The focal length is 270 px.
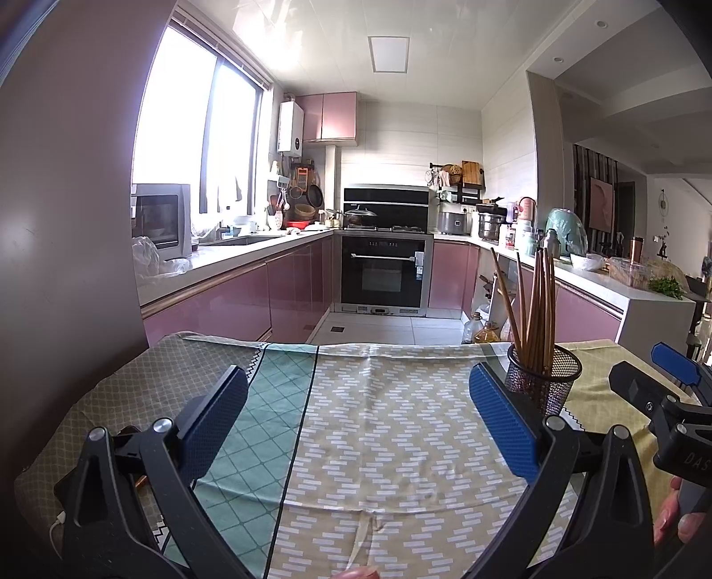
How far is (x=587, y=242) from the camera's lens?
1.295 m

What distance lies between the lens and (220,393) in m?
0.082

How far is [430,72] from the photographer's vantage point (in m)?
1.763

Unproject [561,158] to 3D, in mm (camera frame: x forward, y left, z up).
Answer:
(1403, -1464, 939)

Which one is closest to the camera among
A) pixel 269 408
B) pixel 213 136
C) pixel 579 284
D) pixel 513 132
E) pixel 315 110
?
pixel 269 408

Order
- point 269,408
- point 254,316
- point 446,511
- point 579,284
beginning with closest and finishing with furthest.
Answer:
point 446,511 → point 269,408 → point 579,284 → point 254,316

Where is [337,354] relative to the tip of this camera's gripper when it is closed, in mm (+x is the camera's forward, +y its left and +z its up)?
(277, 31, -64)

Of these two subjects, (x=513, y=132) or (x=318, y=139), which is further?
(x=318, y=139)

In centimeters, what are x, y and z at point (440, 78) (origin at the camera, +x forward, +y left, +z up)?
(184.4, -74.1, 188.9)

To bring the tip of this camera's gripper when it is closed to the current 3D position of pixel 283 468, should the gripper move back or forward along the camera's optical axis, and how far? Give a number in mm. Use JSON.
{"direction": "forward", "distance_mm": 79}

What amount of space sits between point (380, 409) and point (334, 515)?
0.154 m

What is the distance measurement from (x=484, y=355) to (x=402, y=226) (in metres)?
2.360

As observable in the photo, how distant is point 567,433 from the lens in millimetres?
52

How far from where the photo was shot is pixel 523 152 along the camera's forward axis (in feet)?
5.364

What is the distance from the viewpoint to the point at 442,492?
0.607 feet

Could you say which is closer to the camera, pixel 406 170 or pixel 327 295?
pixel 327 295

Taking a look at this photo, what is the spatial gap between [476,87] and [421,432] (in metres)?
2.795

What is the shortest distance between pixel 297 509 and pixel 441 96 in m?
3.124

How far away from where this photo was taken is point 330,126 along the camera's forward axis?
2.426 meters

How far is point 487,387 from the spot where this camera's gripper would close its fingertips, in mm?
64

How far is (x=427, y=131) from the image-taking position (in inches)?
100.41

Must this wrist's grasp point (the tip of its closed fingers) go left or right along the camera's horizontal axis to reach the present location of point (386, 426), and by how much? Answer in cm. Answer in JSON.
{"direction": "right", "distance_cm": 3.2}

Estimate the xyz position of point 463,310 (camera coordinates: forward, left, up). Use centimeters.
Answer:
(245.2, -99.1, -20.2)

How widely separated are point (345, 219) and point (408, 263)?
2.528 ft

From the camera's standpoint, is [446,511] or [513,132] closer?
[446,511]

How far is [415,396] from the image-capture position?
0.330 m

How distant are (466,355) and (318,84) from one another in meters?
2.768
